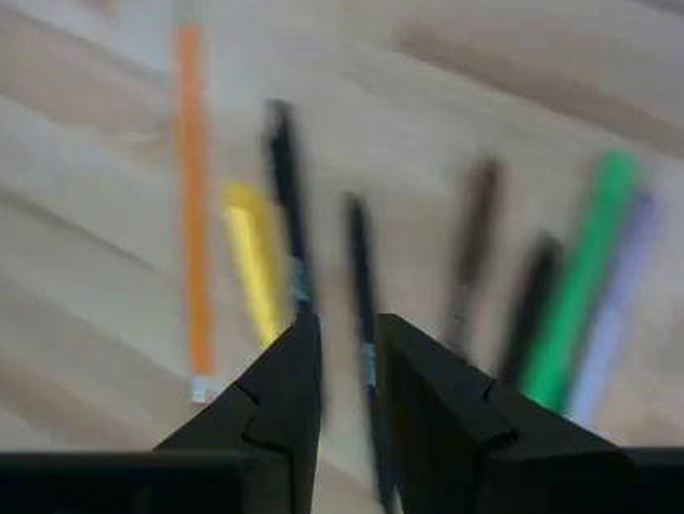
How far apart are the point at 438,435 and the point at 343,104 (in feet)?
0.56

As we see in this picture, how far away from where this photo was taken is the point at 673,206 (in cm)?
19.8

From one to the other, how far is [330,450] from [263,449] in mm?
202

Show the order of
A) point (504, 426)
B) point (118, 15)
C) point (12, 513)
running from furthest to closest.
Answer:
1. point (118, 15)
2. point (504, 426)
3. point (12, 513)

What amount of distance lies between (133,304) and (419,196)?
0.15 m

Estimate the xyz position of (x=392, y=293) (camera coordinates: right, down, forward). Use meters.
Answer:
(0.021, 0.015, 0.229)

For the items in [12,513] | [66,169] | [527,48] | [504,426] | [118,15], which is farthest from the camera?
[66,169]

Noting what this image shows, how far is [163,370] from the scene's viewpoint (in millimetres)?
264

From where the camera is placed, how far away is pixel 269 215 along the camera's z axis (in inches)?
9.23

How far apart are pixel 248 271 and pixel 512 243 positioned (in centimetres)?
11.0

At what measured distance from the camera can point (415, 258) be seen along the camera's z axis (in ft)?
0.73

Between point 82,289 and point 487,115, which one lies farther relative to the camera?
point 82,289

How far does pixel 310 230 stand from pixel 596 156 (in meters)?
0.11

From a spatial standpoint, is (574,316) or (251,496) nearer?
(251,496)

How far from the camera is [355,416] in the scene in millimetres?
242

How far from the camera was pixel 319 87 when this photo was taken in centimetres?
22.2

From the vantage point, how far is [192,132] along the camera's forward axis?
23.8 centimetres

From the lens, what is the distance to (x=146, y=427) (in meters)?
0.27

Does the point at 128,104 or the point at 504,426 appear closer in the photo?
the point at 504,426

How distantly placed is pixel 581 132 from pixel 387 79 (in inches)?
2.94

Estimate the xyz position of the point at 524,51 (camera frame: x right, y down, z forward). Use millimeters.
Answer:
(67, -76, 201)

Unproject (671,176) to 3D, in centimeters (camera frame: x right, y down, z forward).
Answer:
(11.6, -2.8, 19.7)

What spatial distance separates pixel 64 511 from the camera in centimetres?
3.3
